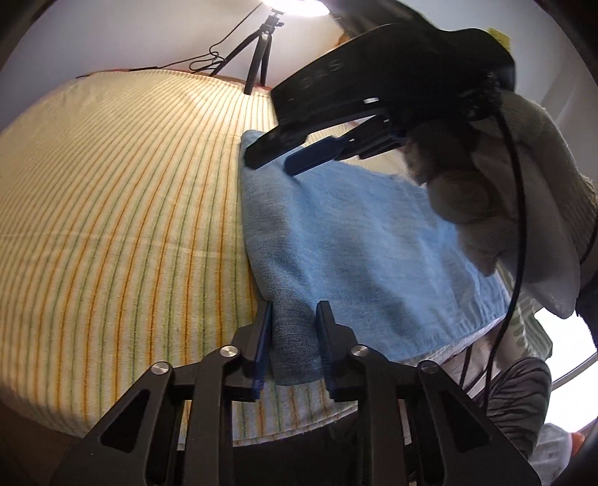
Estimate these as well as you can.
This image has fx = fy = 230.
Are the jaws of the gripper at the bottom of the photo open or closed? The jaws are partly open, with blue fabric between them.
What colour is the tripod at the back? The tripod is black.
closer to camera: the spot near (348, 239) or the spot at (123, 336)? spot at (123, 336)
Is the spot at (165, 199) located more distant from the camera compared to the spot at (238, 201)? No.
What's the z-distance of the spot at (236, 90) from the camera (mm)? 325
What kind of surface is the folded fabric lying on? It is lying on a surface covered with a striped cloth.
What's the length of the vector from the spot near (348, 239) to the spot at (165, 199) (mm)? 144
